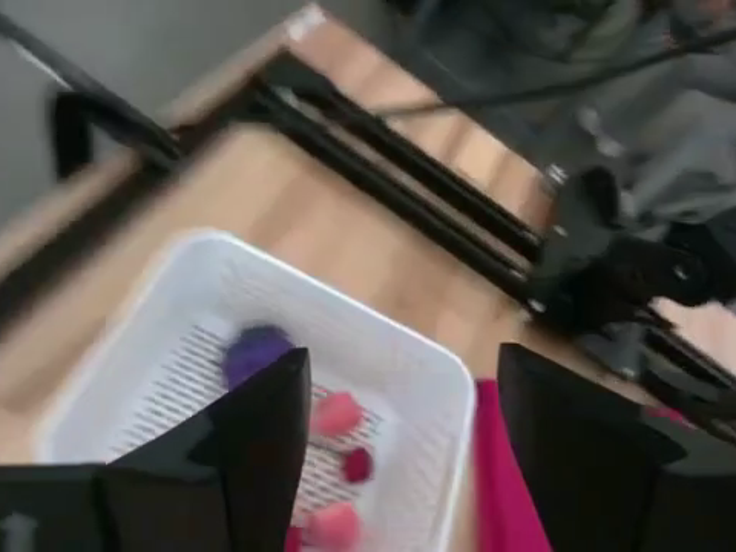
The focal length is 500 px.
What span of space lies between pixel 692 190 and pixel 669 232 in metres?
2.181

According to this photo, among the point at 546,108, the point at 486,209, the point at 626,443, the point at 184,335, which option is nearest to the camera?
the point at 626,443

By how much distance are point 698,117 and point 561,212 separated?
6.640ft

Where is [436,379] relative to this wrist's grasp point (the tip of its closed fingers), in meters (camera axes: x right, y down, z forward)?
(0.035, 0.045, 0.204)

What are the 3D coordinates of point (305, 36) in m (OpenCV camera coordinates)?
(-0.066, -0.252, 0.522)

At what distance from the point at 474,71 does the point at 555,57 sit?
1.805ft

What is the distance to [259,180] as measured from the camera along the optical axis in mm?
415

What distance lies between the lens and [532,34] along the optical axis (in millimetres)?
2344

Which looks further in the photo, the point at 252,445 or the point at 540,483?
the point at 540,483

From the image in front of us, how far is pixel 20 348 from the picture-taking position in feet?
0.940

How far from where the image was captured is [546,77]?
7.300 ft

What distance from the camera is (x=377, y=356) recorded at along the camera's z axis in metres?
0.322

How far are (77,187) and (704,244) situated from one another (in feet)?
1.476

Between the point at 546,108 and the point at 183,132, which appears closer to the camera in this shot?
the point at 183,132

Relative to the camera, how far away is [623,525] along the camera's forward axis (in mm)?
64

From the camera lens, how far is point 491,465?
366 mm

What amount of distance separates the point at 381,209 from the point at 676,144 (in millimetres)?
2211

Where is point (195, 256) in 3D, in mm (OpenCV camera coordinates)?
(-99, -11, 283)

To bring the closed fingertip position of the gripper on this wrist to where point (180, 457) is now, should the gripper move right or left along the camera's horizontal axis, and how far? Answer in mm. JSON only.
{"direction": "left", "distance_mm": 30}

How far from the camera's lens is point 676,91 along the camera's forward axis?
2077mm

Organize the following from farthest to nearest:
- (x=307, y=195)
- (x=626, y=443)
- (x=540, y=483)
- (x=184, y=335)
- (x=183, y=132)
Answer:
(x=307, y=195) → (x=183, y=132) → (x=184, y=335) → (x=540, y=483) → (x=626, y=443)

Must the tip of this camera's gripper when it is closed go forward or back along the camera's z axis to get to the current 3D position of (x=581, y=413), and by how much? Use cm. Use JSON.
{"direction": "back", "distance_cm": 3.6}

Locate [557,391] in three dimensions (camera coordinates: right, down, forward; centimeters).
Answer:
(3.1, 1.9, 8.1)

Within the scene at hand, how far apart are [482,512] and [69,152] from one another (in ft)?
1.320

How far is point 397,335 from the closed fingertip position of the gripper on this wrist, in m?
0.193

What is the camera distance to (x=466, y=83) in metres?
1.970

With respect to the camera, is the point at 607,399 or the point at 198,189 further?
the point at 198,189
